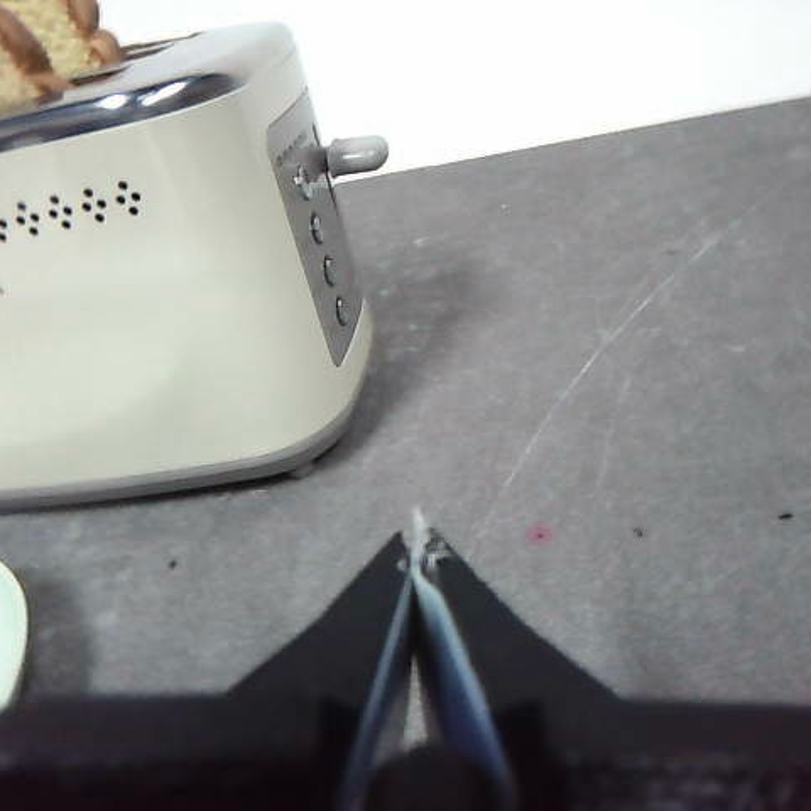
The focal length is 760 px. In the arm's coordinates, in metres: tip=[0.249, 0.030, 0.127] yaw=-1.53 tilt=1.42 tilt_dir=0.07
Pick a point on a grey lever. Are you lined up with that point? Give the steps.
Grey lever: pixel (350, 152)
Going straight down, the gripper lands: below the image
Error right in the image ~ -0.030 m
Error up in the image ~ 0.265 m
Image right, in the arm's axes = (cos(yaw), sin(yaw)) = (cos(-1.53), sin(-1.53)) = (0.041, -0.999)
Image up, in the arm's axes = (-sin(yaw), cos(yaw)) = (0.999, 0.041)
Move = error right * image right + error up * image up = -0.030 * (0.041, -0.999) + 0.265 * (0.999, 0.041) = (0.264, 0.041) m
Goal = tip + move = (0.249, 0.030) + (0.264, 0.041) = (0.513, 0.071) m
Length of the move = sqrt(0.264**2 + 0.041**2) = 0.267 m
Lined up (within 0.02 m)? 0.267 >= 0.02, so no
